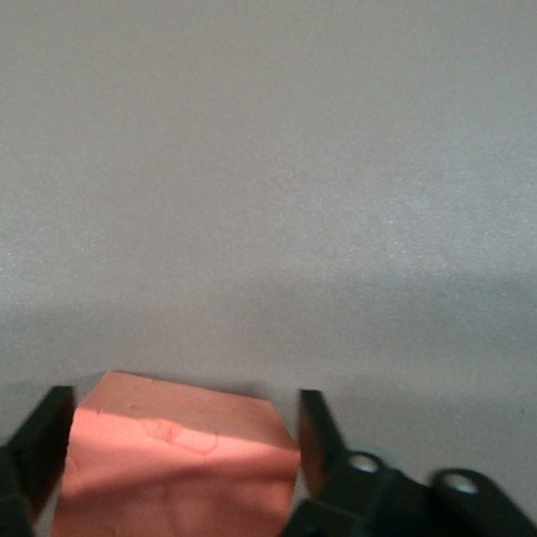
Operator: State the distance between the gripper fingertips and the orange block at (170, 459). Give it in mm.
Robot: approx. 46 mm
